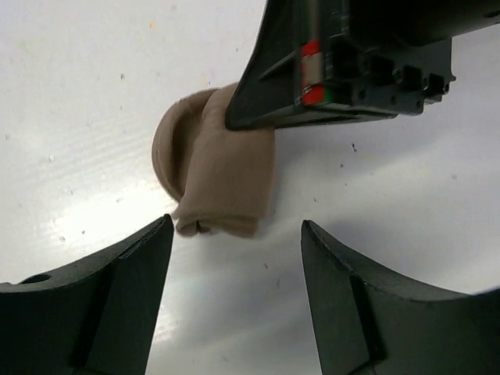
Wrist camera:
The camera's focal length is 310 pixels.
Is the light brown sock less than 0.7 inches away from the gripper tips or not?
Options: No | Yes
Answer:
No
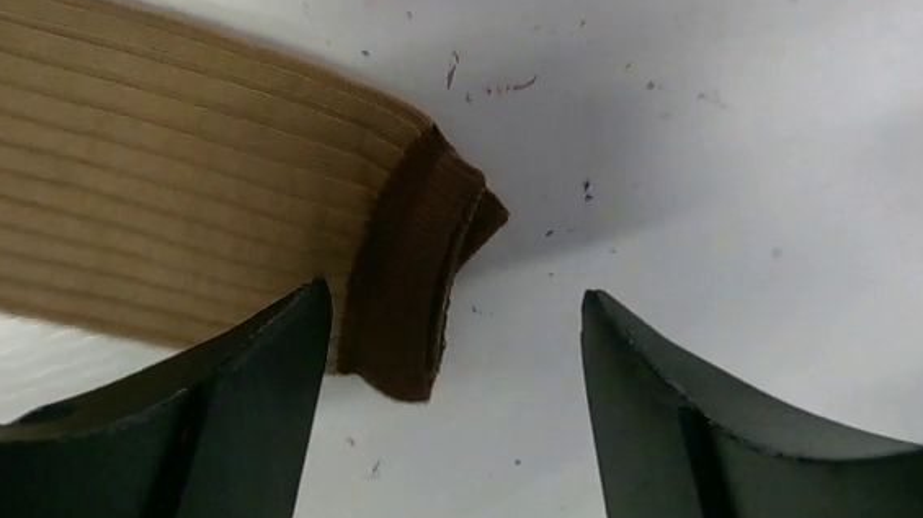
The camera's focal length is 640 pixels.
Is the tan sock at [172, 205] less than 1 inch away from the gripper tips or not?
Options: No | Yes
Answer:
No
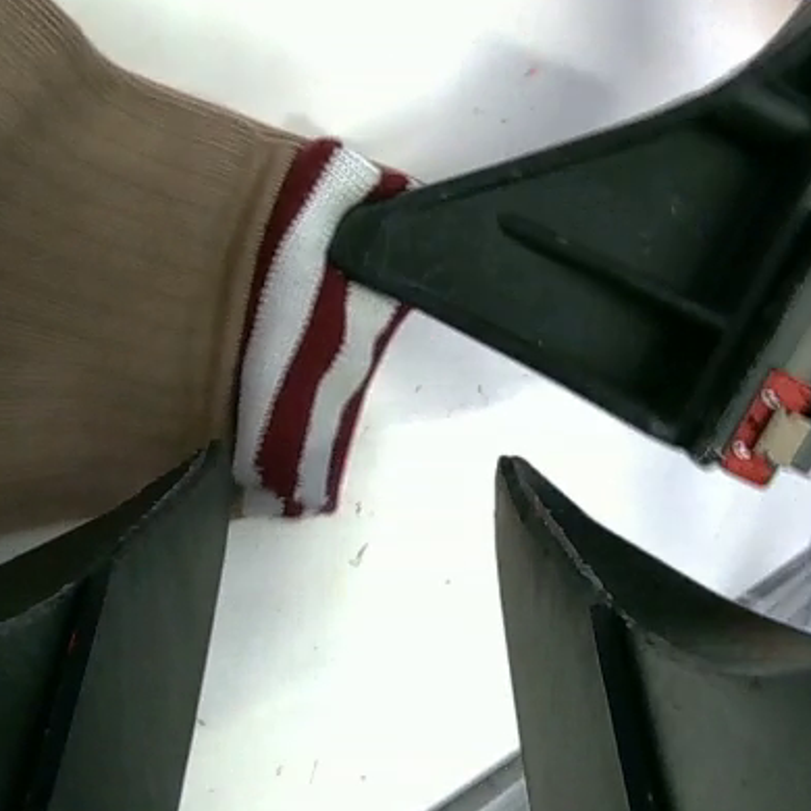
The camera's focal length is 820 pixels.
Is the striped cuff at [302, 327] less than 0.7 inches away from the gripper tips or not?
Options: No | Yes
Answer:
No
